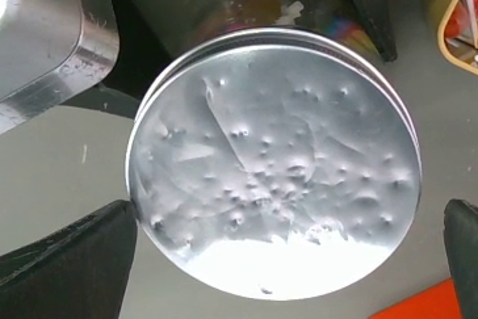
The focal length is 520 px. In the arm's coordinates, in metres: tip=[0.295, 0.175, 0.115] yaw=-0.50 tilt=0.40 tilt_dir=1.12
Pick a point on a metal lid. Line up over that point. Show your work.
Metal lid: at (273, 170)
Spot straight below the gripper: (289, 210)
Gap right in the picture ≈ -0.004 m
Gap up in the picture ≈ 0.013 m
Picture right, in the arm's axes = (cos(yaw), sin(yaw)) = (cos(-0.50), sin(-0.50)) = (0.878, -0.479)
Picture up, in the arm's axes = (-sin(yaw), cos(yaw)) = (0.479, 0.878)
Move = gap right × picture right + gap up × picture up = -0.004 × (0.878, -0.479) + 0.013 × (0.479, 0.878) = (0.003, 0.013) m
Goal = tip + move = (0.295, 0.175) + (0.003, 0.013) = (0.298, 0.188) m
Length of the move = √(0.003² + 0.013²) = 0.013 m
Already lined up (within 0.02 m)? 0.013 < 0.02, so yes
